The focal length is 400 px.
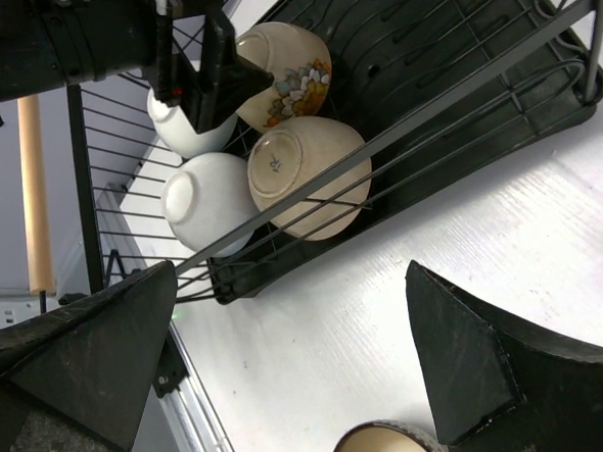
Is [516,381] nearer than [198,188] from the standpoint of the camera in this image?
Yes

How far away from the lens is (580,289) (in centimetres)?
30.1

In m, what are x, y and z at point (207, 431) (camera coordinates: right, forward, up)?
(-0.122, 0.525, -0.268)

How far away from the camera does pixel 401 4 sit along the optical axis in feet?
1.28

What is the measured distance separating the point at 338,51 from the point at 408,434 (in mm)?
373

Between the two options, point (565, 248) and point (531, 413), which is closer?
point (531, 413)

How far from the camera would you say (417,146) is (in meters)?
0.34

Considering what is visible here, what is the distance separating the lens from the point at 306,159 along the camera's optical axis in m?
0.32

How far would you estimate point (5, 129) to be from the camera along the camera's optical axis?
0.59 m

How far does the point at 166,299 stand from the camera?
0.14m

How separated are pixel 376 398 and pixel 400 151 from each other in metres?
0.24

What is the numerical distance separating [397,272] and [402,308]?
0.112 ft

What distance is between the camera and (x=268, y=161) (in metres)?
0.34

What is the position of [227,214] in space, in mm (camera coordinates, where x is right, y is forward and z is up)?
(-74, 404, 11)

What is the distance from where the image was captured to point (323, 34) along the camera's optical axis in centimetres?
44.3

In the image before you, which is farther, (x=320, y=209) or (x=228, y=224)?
(x=228, y=224)

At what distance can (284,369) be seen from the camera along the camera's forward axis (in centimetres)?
46.2

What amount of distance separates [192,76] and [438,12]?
23.8cm

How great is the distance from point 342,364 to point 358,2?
1.249 feet

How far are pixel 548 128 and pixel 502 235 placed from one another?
92 millimetres

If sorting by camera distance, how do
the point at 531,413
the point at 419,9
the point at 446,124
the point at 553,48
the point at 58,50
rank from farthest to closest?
the point at 419,9, the point at 446,124, the point at 553,48, the point at 58,50, the point at 531,413

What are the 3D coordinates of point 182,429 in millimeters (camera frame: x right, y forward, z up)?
(-164, 554, -281)

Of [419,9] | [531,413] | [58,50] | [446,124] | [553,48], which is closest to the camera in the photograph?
[531,413]
